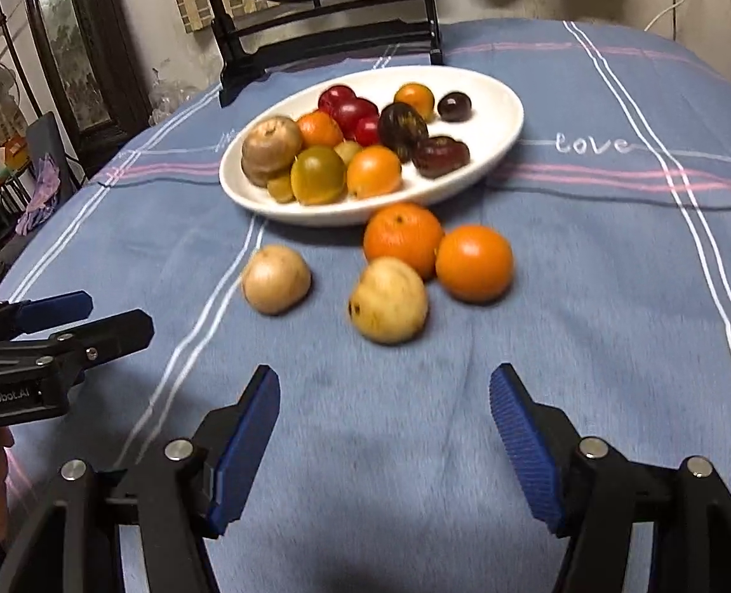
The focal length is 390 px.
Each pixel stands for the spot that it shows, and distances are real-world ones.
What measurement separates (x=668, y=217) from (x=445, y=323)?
16.5cm

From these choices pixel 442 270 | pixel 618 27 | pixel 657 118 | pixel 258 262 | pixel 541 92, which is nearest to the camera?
pixel 442 270

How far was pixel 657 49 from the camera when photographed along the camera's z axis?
1.185 ft

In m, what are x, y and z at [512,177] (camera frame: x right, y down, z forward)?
(0.103, -0.083, 0.252)

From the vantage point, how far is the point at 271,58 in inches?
21.26

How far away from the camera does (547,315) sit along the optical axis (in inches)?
6.91

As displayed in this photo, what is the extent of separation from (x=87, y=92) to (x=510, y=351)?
1.895 meters

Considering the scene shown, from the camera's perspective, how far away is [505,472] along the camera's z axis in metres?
0.135

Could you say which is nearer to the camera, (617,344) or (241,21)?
(617,344)

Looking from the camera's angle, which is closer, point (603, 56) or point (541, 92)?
point (541, 92)

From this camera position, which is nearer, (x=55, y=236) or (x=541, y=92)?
(x=541, y=92)

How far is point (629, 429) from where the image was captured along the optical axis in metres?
0.128

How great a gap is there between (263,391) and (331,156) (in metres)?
0.194

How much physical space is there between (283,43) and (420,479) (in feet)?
2.072

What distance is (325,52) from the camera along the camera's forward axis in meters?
0.519

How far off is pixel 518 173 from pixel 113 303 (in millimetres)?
325

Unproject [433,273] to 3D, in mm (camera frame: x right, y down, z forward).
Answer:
(36, -12, 207)

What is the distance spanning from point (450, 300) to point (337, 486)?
10.8cm

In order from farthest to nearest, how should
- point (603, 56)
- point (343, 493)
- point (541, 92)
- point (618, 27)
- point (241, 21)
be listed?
point (241, 21) → point (618, 27) → point (603, 56) → point (541, 92) → point (343, 493)

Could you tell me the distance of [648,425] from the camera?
0.126 meters

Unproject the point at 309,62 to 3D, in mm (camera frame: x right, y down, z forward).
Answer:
(-101, -397, 577)

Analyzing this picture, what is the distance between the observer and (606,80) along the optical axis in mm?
319

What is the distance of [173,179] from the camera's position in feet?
1.235
